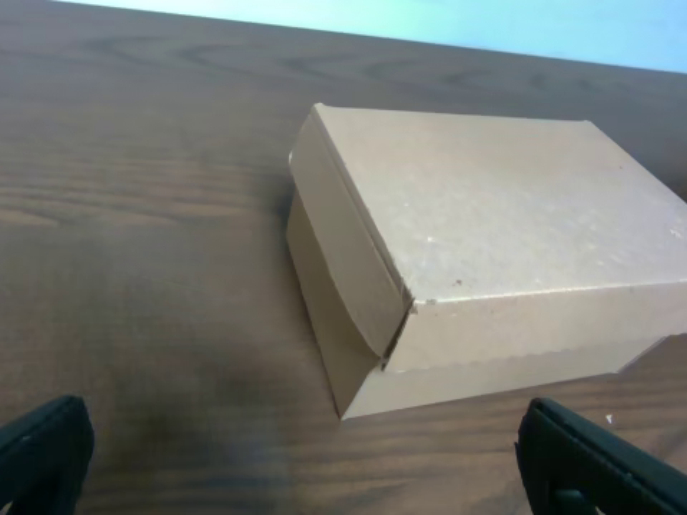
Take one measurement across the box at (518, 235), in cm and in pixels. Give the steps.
Real size ≈ 15.8 cm
Edge pixels: (498, 117), (544, 382)
Apparent size = √((544 - 498)² + (382 - 117)²) = 269 px
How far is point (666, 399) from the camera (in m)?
0.290
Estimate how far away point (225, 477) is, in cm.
21.0
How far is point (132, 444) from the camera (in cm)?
21.2
